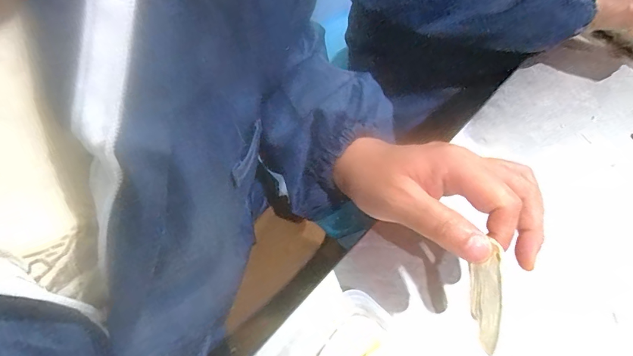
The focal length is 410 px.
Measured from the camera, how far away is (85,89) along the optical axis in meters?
0.147

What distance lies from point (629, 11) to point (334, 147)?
1.308ft

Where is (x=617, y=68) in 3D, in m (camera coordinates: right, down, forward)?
(0.353, -0.128, 0.467)

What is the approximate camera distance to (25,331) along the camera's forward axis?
6.60 inches

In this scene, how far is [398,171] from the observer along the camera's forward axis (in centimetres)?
26.8

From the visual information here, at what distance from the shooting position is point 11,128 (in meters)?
0.147

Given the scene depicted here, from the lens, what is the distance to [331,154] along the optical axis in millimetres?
308

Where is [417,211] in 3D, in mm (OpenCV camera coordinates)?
(63, 20, 252)

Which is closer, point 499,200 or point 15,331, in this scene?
point 15,331

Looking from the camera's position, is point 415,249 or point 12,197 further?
point 415,249

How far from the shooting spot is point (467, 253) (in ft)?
0.801

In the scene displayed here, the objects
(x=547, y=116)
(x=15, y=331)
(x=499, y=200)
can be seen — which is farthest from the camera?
(x=547, y=116)

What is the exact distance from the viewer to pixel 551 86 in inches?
17.99

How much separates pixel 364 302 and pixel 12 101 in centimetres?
22.5

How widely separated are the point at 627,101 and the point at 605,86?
0.029 m

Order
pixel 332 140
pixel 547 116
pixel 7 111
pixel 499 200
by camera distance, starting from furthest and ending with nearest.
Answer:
pixel 547 116
pixel 332 140
pixel 499 200
pixel 7 111

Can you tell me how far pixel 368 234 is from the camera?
1.067 ft

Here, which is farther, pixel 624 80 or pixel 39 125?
pixel 624 80

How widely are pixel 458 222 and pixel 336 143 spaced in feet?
0.354

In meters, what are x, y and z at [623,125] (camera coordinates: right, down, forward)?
(0.316, -0.054, 0.412)

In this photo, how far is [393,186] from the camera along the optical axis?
0.866 feet

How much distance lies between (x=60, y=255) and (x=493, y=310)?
225 millimetres

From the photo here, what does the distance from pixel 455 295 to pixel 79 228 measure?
25.1cm
